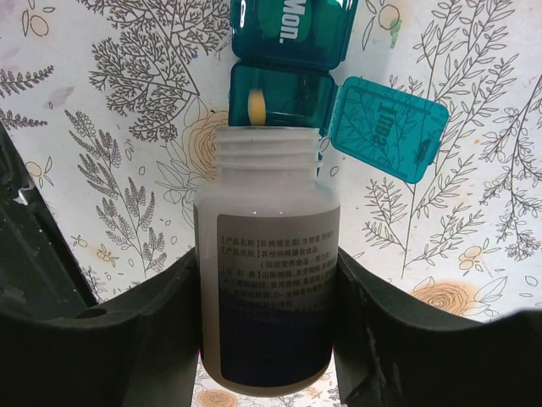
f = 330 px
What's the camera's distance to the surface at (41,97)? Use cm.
It's 15.0 centimetres away.
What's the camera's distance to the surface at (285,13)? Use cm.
It's 10.7 centimetres away.
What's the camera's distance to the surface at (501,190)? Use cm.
It's 16.8 centimetres away.
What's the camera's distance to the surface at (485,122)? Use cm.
It's 14.8 centimetres away.
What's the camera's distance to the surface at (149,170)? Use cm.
It's 17.0 centimetres away.
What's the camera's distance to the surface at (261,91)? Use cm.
It's 12.3 centimetres away.
